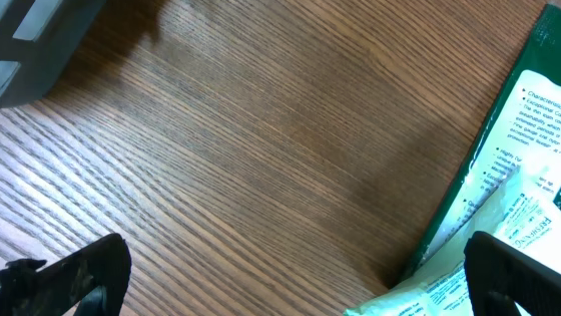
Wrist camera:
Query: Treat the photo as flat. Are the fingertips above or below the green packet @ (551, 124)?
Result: Below.
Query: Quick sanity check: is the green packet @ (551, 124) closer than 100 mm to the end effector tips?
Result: No.
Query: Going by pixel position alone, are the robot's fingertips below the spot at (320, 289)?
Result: No.
